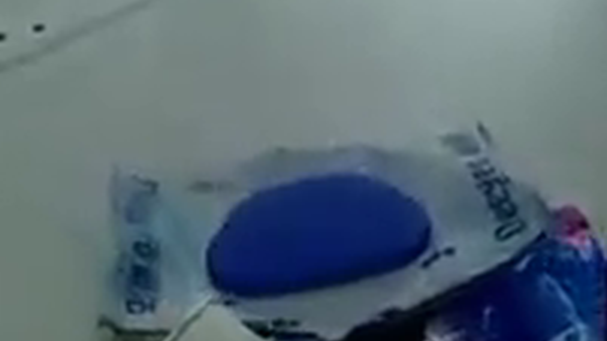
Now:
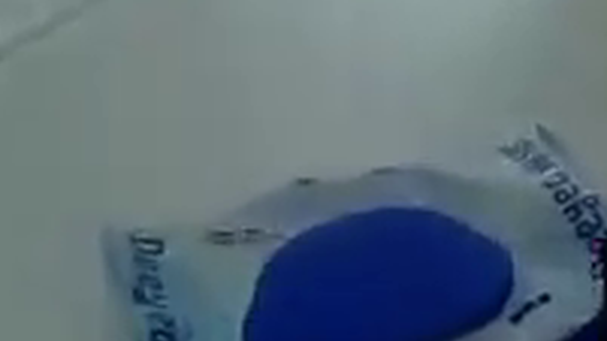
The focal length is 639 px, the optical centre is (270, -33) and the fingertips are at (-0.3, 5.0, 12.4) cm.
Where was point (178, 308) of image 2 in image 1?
[159, 230]
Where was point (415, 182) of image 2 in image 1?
[365, 157]
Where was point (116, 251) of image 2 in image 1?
[119, 186]
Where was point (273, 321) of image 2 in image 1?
[231, 248]
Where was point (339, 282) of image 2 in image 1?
[288, 224]
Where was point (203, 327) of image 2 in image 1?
[177, 246]
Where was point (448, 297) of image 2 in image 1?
[372, 242]
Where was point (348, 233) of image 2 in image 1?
[301, 190]
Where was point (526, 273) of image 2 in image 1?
[441, 231]
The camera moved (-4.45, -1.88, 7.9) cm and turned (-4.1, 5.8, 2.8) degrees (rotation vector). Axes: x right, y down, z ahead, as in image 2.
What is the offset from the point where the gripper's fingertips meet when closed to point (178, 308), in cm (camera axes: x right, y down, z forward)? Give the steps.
Match in image 1: (159, 230)
Lens distortion: too large to triangulate
Depth ≈ 22.7 cm
Right of the camera ≈ -3.7 cm
Down from the camera ≈ 13.6 cm
Offset = (right, down, depth) - fingertips = (-3.7, 13.6, 22.7) - (-0.3, 5.0, 12.4) = (-3.4, 8.6, 10.3) cm
Between the fingers? no
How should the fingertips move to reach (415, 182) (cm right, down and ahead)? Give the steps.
Match in image 1: (365, 157)
Lens distortion: large, but it has little effect on this depth
Without the rotation = (365, 157) rotated by (4.1, -5.8, -2.8) degrees = (306, 103)
Parallax in x = 306 - 415 = -109 px
Pixels from centre = 306 - 270 = 36 px
Depth = (focal length × move right - pixels from centre × move ahead) / parallax = (639 × (-4.45) - 36 × 7.9) / (-109) = (-2843.55 - 284.4) / (-109) = -3127.95 / (-109) = 28.7 cm
Right of the camera ≈ 6.9 cm
Down from the camera ≈ 10.2 cm
Offset = (right, down, depth) - fingertips = (6.9, 10.2, 28.7) - (-0.3, 5.0, 12.4) = (7.2, 5.2, 16.3) cm
Between the fingers? no
